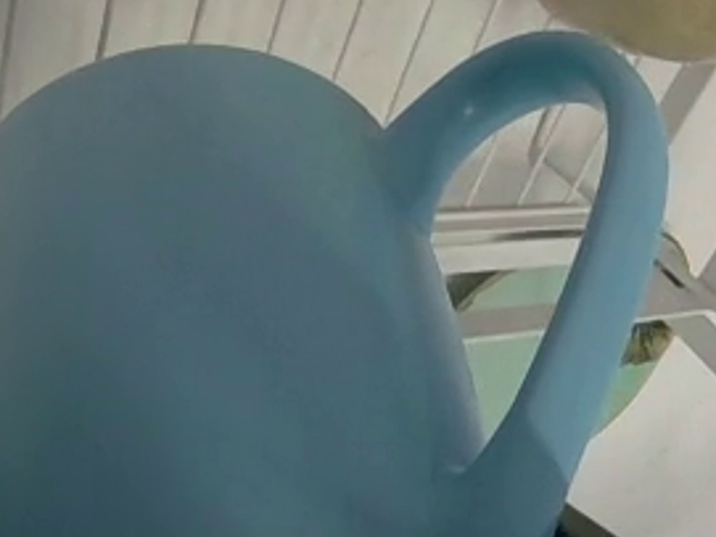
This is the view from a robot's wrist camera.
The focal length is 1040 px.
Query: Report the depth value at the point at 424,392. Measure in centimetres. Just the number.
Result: 12.2
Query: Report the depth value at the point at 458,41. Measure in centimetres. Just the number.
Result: 40.7
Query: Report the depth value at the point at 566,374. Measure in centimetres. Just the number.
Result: 11.3
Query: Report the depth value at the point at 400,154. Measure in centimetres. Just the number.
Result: 14.5
